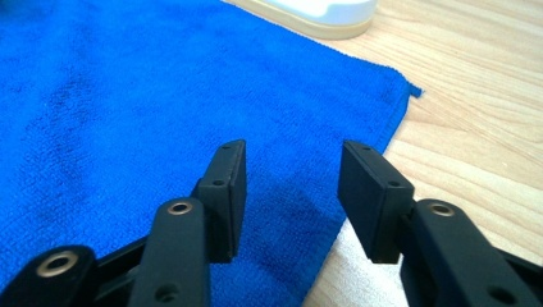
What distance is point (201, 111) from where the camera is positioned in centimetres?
15.6

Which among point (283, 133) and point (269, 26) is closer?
point (283, 133)

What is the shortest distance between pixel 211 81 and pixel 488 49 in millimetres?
197

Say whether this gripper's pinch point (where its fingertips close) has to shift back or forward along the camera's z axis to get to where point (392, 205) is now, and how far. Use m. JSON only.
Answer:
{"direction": "back", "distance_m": 0.040}

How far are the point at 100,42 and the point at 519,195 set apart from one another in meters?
0.259

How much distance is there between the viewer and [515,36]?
8.24 inches

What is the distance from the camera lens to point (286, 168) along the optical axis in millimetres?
136

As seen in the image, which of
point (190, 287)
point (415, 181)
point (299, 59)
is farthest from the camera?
point (299, 59)

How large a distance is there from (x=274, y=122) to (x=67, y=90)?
4.73 inches

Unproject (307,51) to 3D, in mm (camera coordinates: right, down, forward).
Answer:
(25, -68, 186)

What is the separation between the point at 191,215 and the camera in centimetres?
6.7

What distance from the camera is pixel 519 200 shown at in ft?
0.423

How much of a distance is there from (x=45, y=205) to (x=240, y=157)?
73 millimetres

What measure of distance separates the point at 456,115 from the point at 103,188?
7.51 inches

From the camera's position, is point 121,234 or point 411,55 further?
point 411,55

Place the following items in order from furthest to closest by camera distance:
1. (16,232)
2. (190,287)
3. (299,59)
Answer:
1. (299,59)
2. (16,232)
3. (190,287)

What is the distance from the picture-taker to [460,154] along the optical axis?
0.144 metres

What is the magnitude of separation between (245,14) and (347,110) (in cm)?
11.4

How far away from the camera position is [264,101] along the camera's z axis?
16.1cm

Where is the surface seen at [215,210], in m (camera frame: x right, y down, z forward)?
(-0.015, 0.016, 0.076)

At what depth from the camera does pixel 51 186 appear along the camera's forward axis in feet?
0.383

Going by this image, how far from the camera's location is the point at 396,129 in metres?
0.153

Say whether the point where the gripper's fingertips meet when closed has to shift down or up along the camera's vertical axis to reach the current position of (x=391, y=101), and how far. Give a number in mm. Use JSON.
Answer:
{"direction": "up", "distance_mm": 36}

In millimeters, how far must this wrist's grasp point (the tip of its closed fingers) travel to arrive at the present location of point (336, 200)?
27

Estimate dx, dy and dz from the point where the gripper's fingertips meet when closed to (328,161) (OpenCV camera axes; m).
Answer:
(0.019, -0.002, 0.024)

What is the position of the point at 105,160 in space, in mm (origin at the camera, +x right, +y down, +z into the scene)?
(-81, 4, 136)

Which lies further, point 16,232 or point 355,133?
point 355,133
